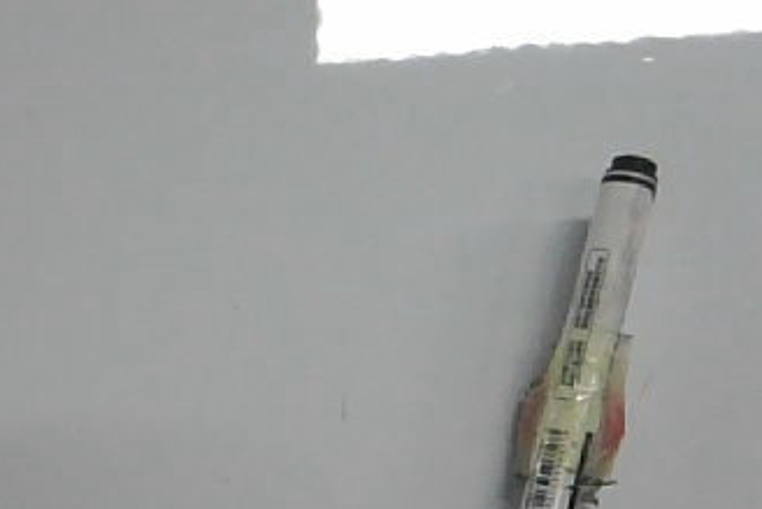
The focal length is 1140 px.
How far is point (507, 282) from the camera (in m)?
0.342
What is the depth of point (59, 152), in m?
0.342
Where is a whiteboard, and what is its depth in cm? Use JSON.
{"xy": [36, 340], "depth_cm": 33.6}
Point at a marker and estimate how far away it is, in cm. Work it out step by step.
Pixel: (572, 417)
Edges: (530, 388), (623, 400)
Size in pixels = sqrt((623 - 530)**2 + (400 - 388)**2) = 94 px
Real size ~ 2.6 cm
Distance from the camera = focal length * real size / size in pixels = 1140 * 2.6 / 94 = 31.5 cm
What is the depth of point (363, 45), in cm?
34.8
